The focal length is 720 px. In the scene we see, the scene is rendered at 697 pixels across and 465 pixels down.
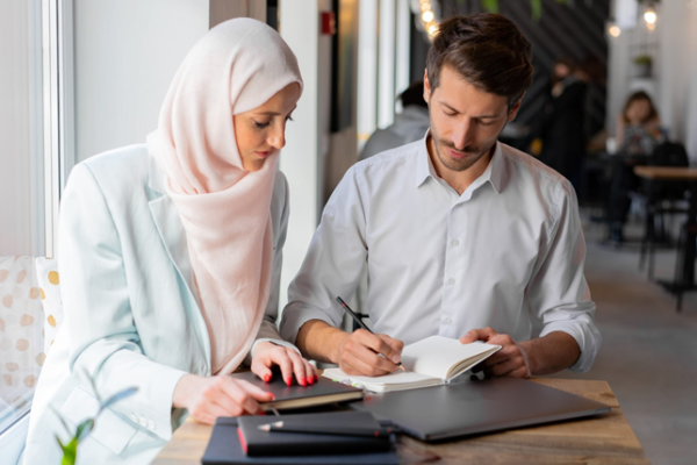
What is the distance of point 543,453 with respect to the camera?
104 centimetres

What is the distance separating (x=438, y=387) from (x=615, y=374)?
3072 mm

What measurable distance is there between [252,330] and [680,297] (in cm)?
481

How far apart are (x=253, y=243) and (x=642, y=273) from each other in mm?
6060

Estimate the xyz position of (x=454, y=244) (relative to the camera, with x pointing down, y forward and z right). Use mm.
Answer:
(29, 1716, 254)

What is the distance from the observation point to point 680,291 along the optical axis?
18.0ft

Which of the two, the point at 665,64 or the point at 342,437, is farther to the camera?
the point at 665,64

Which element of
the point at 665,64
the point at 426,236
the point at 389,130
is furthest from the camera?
the point at 665,64

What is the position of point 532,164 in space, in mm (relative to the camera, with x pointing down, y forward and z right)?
(-171, 1809, 465)

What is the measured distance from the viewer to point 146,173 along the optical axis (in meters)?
1.38

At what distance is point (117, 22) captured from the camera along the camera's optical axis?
1925 millimetres

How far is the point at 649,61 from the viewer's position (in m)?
10.5

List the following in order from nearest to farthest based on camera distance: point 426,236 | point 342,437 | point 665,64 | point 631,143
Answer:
1. point 342,437
2. point 426,236
3. point 631,143
4. point 665,64

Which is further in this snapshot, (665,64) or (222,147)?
(665,64)

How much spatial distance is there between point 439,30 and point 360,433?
104cm

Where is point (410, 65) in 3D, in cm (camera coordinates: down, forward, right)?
(-272, 1168, 101)

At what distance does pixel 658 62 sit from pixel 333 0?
8.42 m

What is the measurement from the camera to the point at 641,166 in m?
7.72

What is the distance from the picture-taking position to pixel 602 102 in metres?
11.4

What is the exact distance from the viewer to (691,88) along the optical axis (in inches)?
370

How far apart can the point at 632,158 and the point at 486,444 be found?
7.82m

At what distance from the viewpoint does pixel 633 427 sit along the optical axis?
3.25 metres

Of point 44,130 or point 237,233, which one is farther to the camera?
point 44,130
